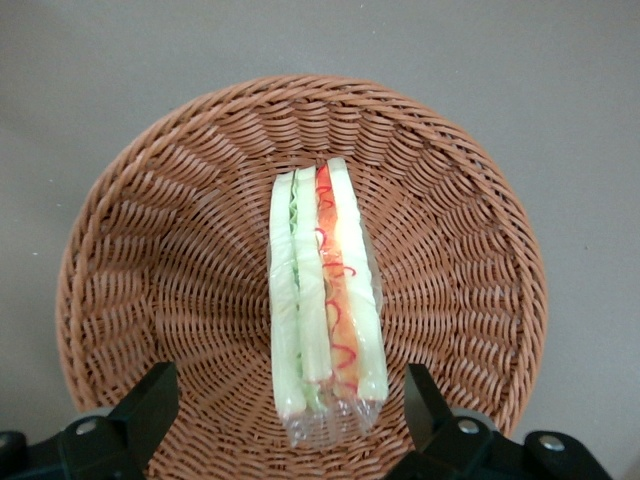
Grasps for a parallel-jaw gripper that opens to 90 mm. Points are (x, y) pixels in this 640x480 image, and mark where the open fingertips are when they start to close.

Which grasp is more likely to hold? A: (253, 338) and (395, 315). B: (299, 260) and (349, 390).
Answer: A

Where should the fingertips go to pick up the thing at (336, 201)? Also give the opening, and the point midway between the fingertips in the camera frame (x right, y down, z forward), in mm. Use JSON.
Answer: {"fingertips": [[239, 341], [404, 292]], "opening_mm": 82, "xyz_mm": [0, 34, 186]}

